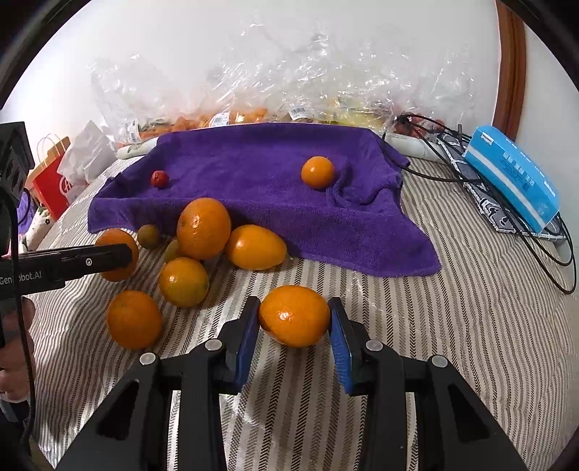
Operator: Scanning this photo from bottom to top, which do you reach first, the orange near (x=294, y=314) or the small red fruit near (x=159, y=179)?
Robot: the orange
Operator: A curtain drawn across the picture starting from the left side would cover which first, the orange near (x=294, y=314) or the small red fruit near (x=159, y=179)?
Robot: the small red fruit
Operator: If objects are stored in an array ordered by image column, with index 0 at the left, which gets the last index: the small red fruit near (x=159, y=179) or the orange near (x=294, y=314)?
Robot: the orange
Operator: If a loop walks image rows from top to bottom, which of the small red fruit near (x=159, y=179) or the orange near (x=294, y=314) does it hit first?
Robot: the small red fruit
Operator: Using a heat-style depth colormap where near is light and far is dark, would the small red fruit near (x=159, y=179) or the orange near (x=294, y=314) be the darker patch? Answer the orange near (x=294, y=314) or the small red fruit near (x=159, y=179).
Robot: the small red fruit
